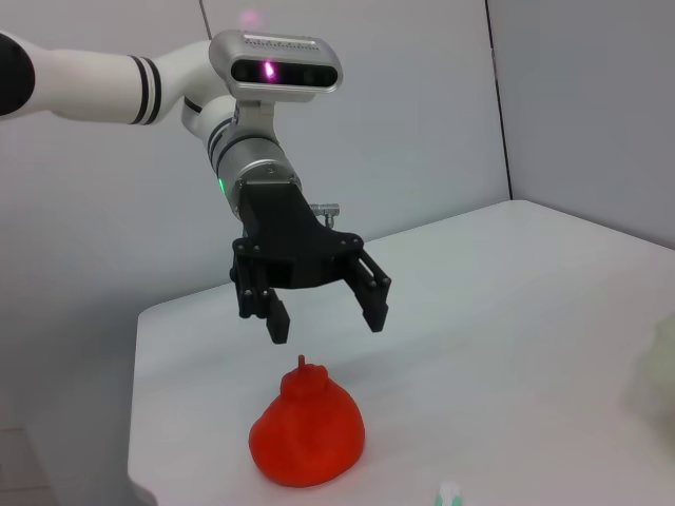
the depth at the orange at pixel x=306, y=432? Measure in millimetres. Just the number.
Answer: 445
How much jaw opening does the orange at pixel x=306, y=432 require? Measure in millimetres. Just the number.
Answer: 74
